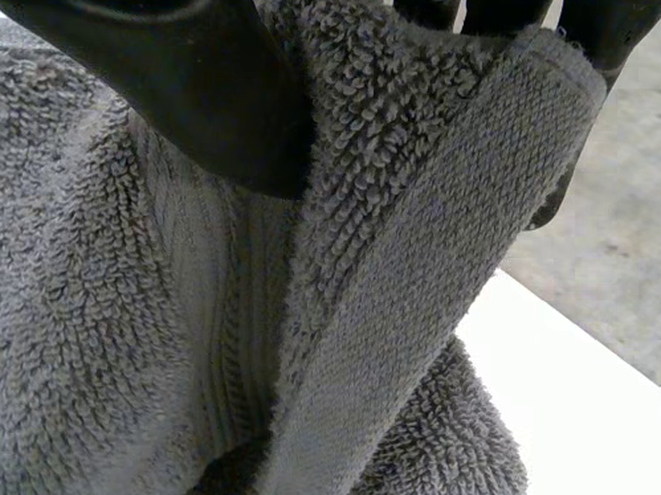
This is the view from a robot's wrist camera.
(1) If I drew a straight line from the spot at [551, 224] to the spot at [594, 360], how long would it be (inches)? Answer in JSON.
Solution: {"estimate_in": 6.8}
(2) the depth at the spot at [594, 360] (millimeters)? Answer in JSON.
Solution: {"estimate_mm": 597}
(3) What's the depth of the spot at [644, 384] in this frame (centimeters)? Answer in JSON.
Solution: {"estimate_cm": 61.0}
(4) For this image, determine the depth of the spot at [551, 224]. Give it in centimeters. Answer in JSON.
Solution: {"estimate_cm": 65.3}
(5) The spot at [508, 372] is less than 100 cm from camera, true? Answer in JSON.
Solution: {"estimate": true}
